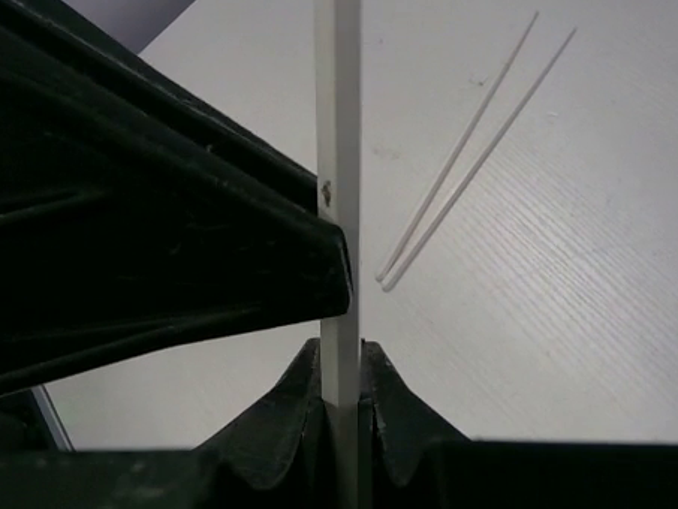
What margin of depth does pixel (410, 150) have over pixel (466, 421) in cm? Just the number.
Answer: 7.7
Work out how far pixel (621, 54) is from the camera's viewpoint. (Unit: cm) Just the number.
Answer: 40.1
Pixel (252, 461) further away than pixel (502, 108)?
Answer: no
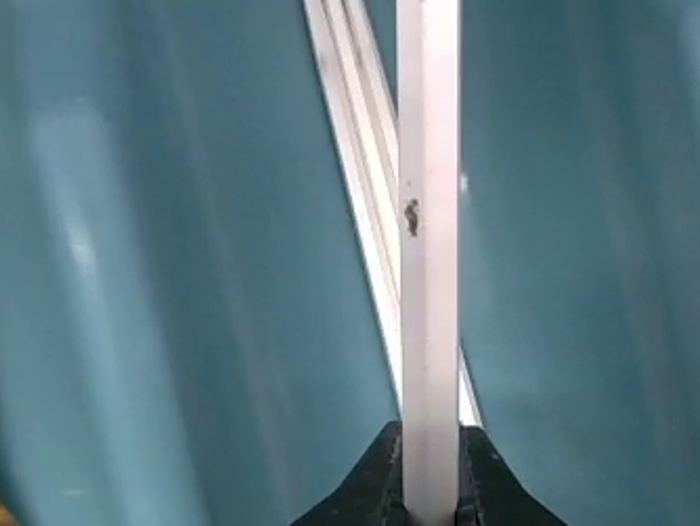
Work out how far pixel (112, 93) is from the camera's viewpoint. (Unit: cm) Just the number.
Answer: 14.9
Pixel (323, 3) further away than pixel (61, 244)?
Answer: yes
